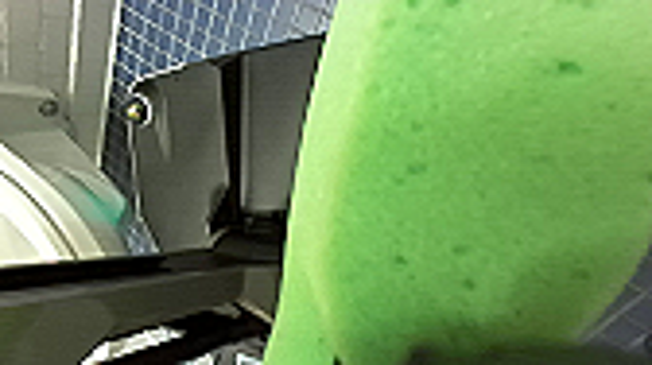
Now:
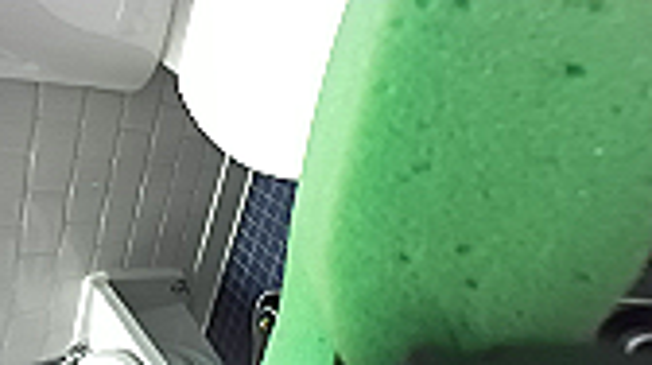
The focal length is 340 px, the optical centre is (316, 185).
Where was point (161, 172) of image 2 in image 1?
out of view
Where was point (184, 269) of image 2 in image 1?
[54, 91]
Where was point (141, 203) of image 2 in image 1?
out of view
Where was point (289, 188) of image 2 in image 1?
out of view
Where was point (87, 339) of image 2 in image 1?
out of view
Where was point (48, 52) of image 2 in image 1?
out of view
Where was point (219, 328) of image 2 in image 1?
[116, 161]
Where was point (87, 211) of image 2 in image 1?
out of view
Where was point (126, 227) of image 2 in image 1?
out of view
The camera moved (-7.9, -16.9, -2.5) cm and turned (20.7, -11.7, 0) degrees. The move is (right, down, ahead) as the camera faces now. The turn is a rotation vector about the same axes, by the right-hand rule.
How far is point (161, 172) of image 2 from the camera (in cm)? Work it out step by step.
Match in image 1: out of view, so can't triangulate
Depth by eye ≈ 91.0 cm
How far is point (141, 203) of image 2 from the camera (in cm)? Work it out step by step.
Match in image 1: out of view, so can't triangulate
Depth by eye ≈ 90.3 cm
